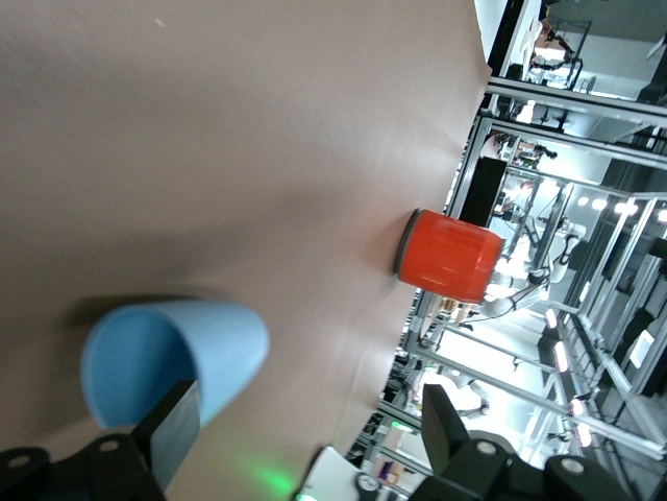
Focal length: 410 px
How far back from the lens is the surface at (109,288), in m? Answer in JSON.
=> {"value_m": 0.228}
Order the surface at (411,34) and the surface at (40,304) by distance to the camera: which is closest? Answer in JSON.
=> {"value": "surface at (40,304)"}
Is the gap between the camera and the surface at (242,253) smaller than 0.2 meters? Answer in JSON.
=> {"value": false}
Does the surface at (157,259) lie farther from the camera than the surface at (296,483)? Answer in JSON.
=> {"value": false}
